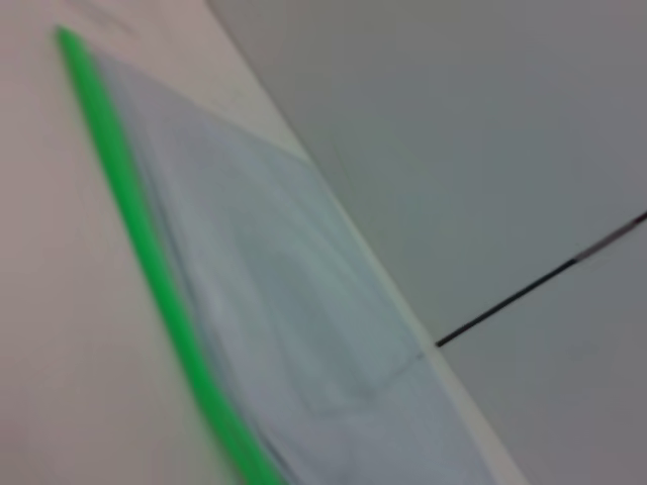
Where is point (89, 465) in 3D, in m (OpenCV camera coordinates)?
(-0.065, 0.060, 0.168)

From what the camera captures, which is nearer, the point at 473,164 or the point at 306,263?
the point at 306,263

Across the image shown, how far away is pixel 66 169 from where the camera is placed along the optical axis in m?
0.237

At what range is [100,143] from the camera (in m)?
0.266

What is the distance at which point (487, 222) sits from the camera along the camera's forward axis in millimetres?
469

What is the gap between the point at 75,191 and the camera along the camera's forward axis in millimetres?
234

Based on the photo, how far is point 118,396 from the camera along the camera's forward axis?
0.190 metres

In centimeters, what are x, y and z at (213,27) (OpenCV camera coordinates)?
(-10.0, -18.5, 52.8)

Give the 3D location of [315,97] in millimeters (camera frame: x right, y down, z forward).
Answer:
(-12, -126, 525)

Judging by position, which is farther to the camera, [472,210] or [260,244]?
[472,210]

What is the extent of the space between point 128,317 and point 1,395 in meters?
0.059

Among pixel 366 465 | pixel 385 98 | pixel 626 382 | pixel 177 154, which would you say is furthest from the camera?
pixel 385 98

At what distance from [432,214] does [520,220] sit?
0.220ft

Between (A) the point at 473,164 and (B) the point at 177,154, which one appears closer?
(B) the point at 177,154

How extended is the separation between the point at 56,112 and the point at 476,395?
360 mm

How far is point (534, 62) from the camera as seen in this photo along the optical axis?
45.0cm

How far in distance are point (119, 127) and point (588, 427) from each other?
0.375 meters

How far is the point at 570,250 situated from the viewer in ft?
1.460

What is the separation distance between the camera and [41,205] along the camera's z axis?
0.215 metres

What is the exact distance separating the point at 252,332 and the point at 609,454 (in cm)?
30.9

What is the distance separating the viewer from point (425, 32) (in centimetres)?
48.3

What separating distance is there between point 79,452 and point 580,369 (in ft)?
1.227

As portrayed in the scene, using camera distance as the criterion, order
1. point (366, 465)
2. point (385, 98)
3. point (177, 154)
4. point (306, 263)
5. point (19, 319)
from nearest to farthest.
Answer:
point (19, 319)
point (366, 465)
point (177, 154)
point (306, 263)
point (385, 98)
